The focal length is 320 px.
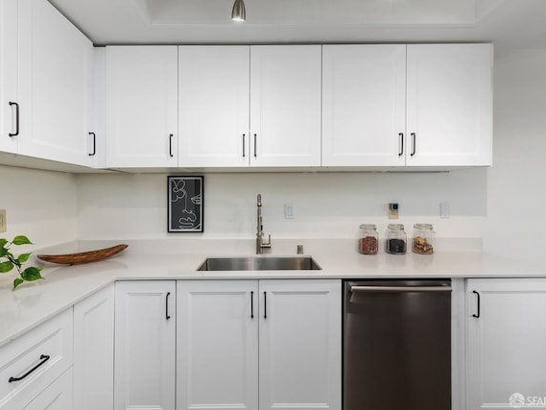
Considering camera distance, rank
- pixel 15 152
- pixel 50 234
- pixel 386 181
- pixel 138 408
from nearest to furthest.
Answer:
pixel 15 152
pixel 138 408
pixel 50 234
pixel 386 181

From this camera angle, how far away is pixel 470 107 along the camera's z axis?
192cm

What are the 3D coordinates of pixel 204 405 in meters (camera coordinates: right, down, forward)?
(-0.35, 1.04, 1.64)

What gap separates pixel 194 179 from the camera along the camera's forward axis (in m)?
2.24

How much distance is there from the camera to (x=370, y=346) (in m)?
1.64

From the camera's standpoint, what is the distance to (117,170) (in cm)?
207

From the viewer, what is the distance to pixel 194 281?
64.7 inches

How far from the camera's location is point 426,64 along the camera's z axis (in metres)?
1.91

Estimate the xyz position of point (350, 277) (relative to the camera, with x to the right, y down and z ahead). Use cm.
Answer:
(40, 38, 165)

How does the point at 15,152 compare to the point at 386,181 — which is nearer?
the point at 15,152

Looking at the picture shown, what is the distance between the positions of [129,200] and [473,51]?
2425 mm

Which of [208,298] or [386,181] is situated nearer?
[208,298]

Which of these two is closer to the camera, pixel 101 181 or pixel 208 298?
pixel 208 298

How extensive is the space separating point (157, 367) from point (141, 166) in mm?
1124

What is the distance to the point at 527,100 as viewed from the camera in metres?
2.32

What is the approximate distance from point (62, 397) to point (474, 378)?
191 cm

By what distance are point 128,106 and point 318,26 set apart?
1.19 m

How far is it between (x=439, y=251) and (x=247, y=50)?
6.16ft

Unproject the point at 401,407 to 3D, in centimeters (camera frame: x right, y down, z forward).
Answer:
(66, 104, 164)

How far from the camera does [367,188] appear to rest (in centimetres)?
231

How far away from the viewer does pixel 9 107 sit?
120cm

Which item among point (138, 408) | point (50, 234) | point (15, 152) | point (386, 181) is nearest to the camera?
point (15, 152)

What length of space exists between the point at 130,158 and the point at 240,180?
741 millimetres
